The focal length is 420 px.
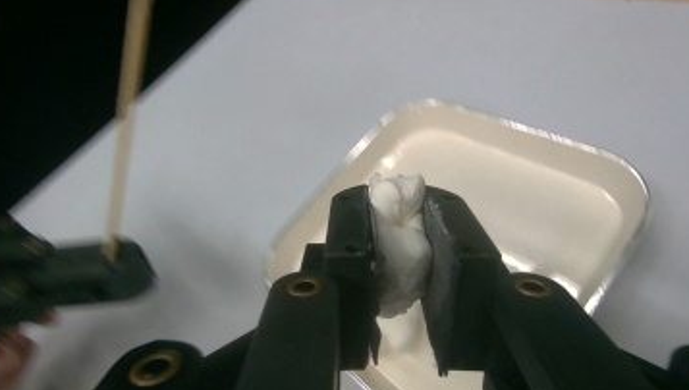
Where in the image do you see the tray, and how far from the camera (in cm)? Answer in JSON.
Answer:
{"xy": [533, 143], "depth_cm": 21.5}

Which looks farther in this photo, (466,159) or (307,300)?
(466,159)

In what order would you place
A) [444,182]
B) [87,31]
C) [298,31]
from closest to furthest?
[444,182] < [298,31] < [87,31]

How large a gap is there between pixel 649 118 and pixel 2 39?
731 mm

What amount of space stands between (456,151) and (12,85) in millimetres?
647

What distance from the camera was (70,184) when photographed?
1.378ft

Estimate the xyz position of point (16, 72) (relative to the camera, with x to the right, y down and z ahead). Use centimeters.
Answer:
(-45.7, -17.1, 59.0)

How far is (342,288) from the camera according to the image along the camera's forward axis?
0.077 m

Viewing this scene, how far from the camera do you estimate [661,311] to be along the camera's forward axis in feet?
0.532

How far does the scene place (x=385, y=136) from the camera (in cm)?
26.0

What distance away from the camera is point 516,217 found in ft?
0.680

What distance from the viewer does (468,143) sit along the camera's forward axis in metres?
0.245

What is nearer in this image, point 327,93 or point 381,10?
point 327,93

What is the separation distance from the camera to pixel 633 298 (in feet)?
0.553

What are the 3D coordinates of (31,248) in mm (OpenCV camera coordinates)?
(-132, 22, 177)

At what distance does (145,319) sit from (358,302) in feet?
0.796

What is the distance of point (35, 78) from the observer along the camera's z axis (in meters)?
0.605

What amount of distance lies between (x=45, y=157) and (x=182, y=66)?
34.5 cm
